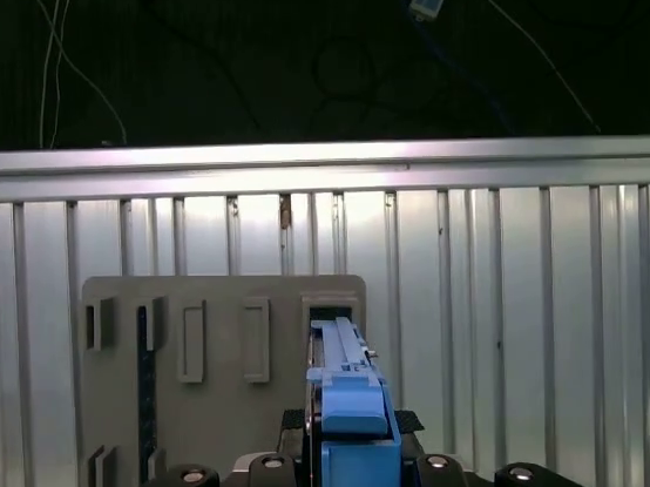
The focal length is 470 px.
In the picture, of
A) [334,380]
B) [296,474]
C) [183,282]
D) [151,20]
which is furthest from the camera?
[151,20]

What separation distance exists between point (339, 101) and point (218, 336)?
0.945 meters

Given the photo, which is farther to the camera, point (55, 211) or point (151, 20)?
point (151, 20)

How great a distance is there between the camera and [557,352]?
1.179 ft

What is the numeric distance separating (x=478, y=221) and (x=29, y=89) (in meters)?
1.223

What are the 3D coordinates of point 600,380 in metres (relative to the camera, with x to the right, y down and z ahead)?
(0.214, 0.107, 0.361)

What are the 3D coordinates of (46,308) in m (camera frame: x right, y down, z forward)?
(-0.209, 0.048, 0.341)

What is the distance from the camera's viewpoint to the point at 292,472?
0.106 meters

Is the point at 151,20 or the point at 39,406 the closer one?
the point at 39,406

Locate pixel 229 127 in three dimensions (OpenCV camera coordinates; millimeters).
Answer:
(-239, -290, 1164)

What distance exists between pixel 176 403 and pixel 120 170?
17.8cm

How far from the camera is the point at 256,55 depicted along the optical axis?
1.167 meters

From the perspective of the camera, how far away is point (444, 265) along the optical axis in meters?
0.359

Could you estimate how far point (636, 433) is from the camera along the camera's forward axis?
0.361 meters

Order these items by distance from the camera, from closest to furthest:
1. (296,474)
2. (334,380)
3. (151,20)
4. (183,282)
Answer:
1. (296,474)
2. (334,380)
3. (183,282)
4. (151,20)

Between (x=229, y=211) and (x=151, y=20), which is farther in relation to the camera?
(x=151, y=20)

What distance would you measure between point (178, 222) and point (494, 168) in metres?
0.244

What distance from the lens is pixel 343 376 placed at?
0.138 m

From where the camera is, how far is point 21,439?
339mm

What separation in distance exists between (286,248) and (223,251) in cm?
4.7

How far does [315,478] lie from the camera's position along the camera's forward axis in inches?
4.99

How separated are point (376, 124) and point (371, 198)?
0.870m

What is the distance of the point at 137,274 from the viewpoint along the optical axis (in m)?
0.346
